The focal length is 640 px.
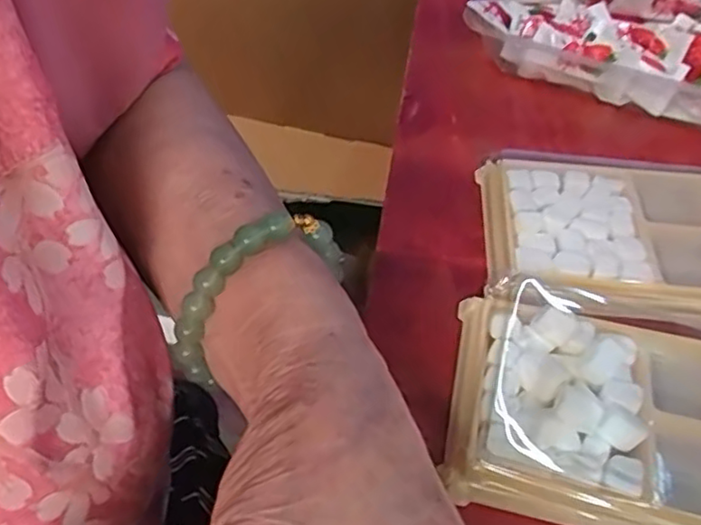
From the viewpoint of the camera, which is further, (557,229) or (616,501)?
(557,229)

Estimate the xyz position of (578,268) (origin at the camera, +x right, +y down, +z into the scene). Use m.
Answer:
(0.090, 0.003, 0.258)

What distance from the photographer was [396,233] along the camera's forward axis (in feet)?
0.925

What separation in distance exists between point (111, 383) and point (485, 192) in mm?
181

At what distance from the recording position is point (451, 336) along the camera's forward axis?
0.811 feet

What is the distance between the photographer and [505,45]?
0.359 meters

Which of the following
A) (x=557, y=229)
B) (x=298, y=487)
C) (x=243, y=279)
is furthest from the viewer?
(x=557, y=229)

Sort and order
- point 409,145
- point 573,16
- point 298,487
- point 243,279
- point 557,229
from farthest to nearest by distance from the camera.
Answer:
point 573,16
point 409,145
point 557,229
point 243,279
point 298,487

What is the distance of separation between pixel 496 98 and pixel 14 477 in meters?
0.290

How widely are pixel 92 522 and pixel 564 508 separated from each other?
14.9cm

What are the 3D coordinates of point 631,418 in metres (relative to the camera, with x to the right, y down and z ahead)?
(0.092, 0.051, 0.213)

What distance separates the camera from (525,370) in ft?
0.737

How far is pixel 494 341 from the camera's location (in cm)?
23.3

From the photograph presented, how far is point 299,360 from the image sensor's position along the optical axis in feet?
0.530

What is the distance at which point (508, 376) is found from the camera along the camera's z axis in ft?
0.735

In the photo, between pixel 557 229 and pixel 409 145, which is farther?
pixel 409 145

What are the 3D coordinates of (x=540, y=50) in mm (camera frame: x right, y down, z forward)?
(100, -111, 343)

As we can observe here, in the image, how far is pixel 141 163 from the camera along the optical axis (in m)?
0.242

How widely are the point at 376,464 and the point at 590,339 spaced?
121mm

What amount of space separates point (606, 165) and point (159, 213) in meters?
0.199

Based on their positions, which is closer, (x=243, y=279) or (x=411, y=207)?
(x=243, y=279)

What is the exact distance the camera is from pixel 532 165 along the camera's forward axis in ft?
0.975

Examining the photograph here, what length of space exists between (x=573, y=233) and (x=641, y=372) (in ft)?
0.217
